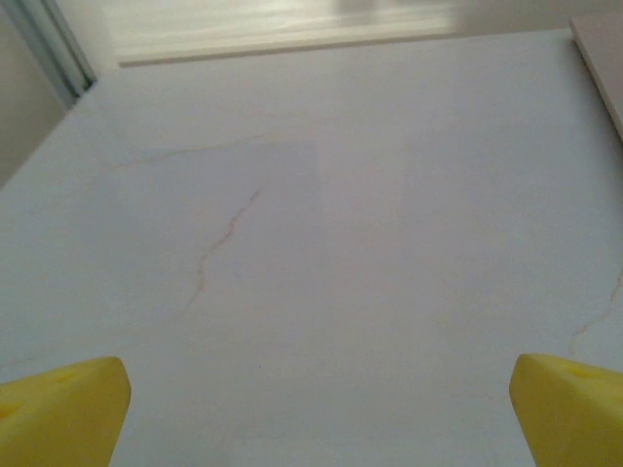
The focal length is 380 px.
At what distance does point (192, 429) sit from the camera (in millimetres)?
159

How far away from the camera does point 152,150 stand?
0.307 meters

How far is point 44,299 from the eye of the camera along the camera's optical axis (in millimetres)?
215

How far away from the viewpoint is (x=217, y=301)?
201 millimetres

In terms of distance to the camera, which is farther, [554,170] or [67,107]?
[67,107]

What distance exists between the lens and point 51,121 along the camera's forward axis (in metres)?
0.402

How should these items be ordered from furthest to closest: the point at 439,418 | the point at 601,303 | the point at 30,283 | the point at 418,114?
the point at 418,114 → the point at 30,283 → the point at 601,303 → the point at 439,418

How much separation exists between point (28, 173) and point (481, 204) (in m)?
0.340

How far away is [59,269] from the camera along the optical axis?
230mm

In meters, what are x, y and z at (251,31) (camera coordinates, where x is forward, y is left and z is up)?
(0.407, 0.065, 0.216)

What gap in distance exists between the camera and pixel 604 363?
0.517 ft

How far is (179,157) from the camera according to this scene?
0.970 ft

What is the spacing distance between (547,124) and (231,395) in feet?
0.899

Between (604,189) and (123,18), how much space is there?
0.463m

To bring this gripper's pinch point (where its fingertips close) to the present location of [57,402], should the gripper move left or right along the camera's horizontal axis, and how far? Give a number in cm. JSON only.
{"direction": "left", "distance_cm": 4.9}

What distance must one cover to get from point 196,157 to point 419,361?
218 millimetres

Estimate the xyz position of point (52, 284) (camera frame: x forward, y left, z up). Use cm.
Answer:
(22.2, 15.2, -3.0)

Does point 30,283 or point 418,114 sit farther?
point 418,114

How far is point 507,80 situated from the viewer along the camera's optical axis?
0.319 metres

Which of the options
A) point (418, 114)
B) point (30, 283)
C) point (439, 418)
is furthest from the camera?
point (418, 114)

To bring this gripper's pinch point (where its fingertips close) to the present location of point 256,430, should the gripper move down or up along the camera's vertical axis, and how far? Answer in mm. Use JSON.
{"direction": "down", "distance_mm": 46}

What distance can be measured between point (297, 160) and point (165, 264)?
0.116 meters

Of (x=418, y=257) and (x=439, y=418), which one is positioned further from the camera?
(x=418, y=257)

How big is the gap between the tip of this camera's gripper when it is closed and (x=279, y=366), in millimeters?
86

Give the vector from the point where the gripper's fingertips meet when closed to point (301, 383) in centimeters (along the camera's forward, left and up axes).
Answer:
(7.3, 0.6, -3.1)

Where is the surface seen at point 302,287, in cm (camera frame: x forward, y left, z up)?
(20.1, 0.5, -2.9)

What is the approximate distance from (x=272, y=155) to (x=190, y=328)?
5.65 inches
